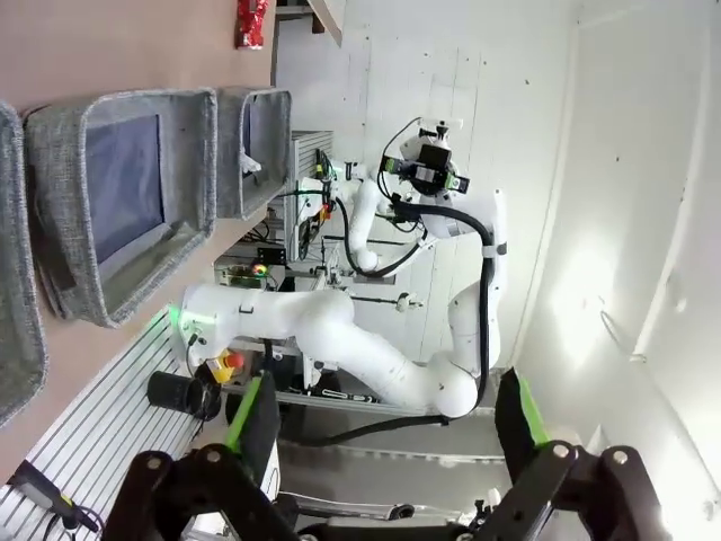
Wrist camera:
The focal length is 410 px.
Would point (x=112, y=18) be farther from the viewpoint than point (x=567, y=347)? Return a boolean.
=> False
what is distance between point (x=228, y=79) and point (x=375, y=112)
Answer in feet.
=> About 9.2 ft.
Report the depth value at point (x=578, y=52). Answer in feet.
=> About 8.8 ft.
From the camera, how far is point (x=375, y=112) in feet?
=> About 10.8 ft.
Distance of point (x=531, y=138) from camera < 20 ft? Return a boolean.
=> True
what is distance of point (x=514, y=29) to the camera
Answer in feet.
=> About 9.2 ft.
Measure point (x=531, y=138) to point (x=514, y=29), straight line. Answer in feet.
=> About 3.1 ft.
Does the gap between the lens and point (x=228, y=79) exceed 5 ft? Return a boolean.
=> False
